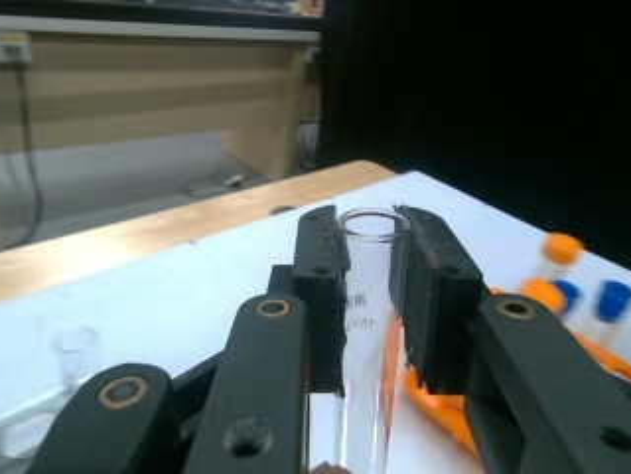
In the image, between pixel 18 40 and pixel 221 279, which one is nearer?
pixel 221 279

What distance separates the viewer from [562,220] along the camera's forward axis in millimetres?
1108

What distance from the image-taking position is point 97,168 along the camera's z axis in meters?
1.994

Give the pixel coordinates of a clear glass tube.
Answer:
(365, 326)

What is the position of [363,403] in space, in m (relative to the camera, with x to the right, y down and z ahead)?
(0.012, 0.040, 0.101)

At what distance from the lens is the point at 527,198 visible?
117.5 centimetres

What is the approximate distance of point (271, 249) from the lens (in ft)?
1.444

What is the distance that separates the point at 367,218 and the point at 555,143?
118.2 cm

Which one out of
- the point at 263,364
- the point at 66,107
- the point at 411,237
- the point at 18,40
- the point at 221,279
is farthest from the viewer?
the point at 66,107

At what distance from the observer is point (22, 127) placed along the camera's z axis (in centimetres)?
128.9

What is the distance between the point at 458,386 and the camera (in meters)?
0.084

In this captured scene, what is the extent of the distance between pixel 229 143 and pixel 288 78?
643 millimetres

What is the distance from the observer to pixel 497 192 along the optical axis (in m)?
1.242

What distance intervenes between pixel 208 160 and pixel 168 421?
2.275 metres

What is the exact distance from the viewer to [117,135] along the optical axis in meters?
1.498

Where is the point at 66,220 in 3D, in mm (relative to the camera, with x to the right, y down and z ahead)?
(-932, -63, 1602)

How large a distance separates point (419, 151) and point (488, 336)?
1.438 metres

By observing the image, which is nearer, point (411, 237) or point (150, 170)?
point (411, 237)
